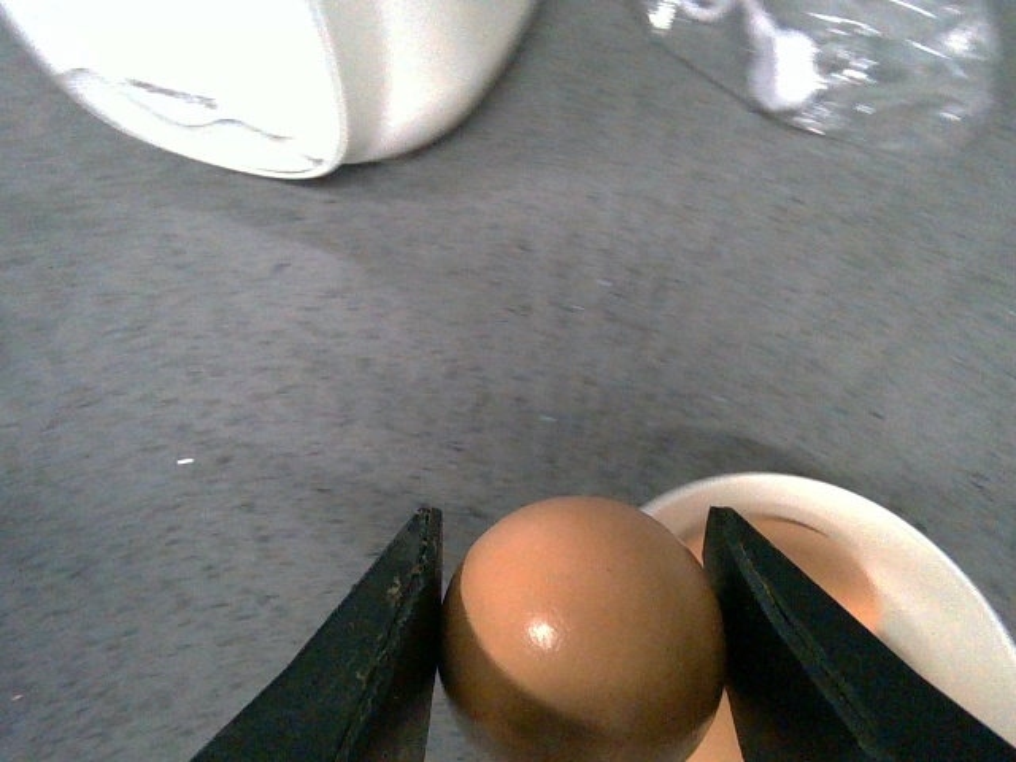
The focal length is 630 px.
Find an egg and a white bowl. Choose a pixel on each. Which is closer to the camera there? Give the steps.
Egg: at (583, 626), depth: about 7.8 cm
White bowl: at (937, 619), depth: about 16.7 cm
Depths: 7.8 < 16.7
Closer to the camera: egg
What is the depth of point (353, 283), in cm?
26.9
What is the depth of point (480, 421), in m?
0.24
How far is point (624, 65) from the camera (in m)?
0.33
